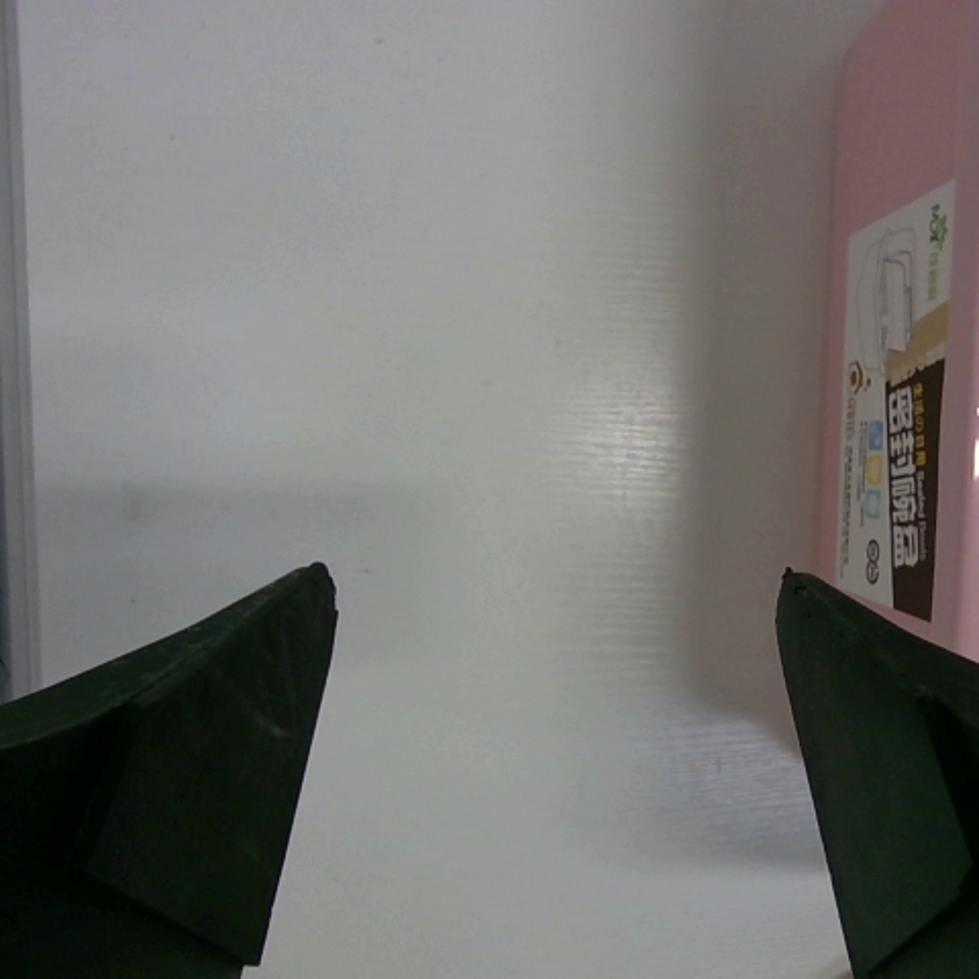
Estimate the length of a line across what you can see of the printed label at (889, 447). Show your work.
Physical size: about 14.9 cm
Edge pixels: (881, 602), (902, 209)
Size in the image = sqrt((902 - 881)^2 + (602 - 209)^2) = 394 px
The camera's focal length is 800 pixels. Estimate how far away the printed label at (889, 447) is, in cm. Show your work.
Distance = focal length * physical size / size in the image = 800 * 14.9 / 394 = 30.3 cm
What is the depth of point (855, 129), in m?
0.34
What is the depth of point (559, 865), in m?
0.36
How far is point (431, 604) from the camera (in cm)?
34.4
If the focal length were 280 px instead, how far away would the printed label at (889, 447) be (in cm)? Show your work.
Distance = focal length * physical size / size in the image = 280 * 14.9 / 394 = 10.6 cm
